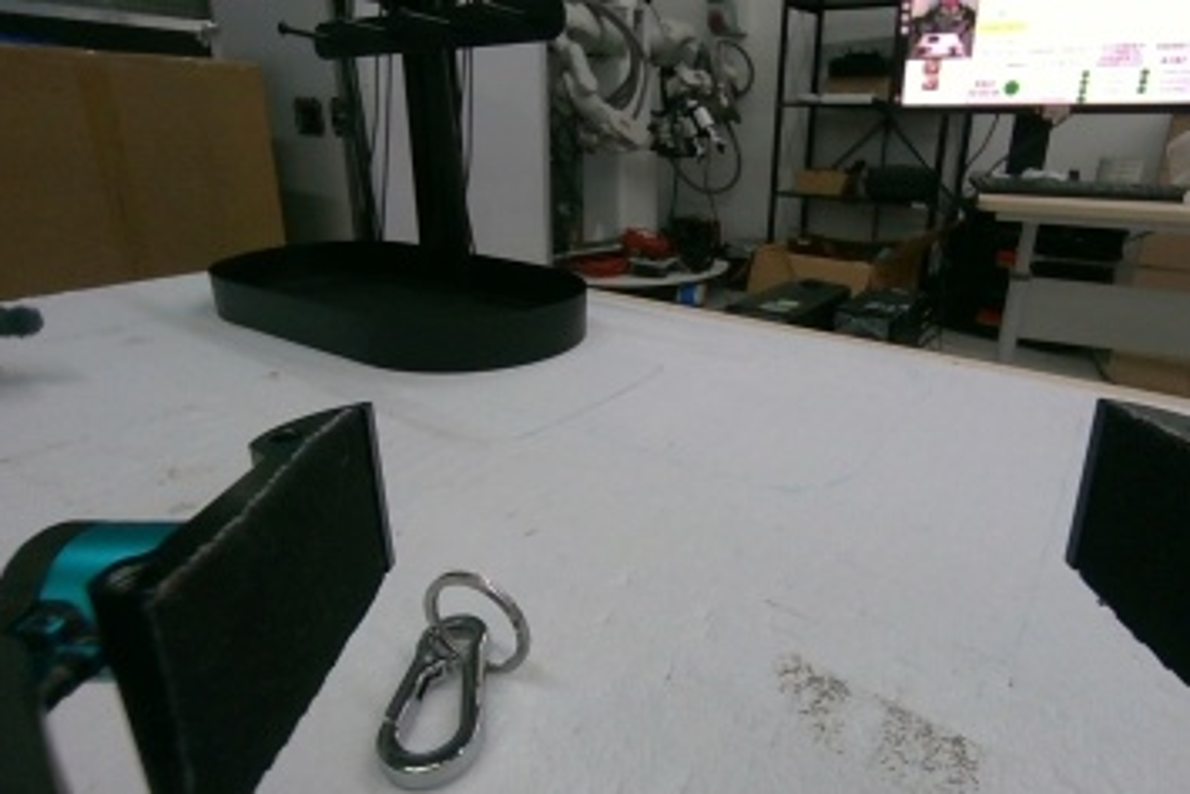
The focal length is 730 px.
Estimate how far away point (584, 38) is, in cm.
276.6
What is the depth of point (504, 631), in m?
0.199
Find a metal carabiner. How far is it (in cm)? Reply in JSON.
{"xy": [450, 651], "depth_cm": 18.4}
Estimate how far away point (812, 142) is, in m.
3.256
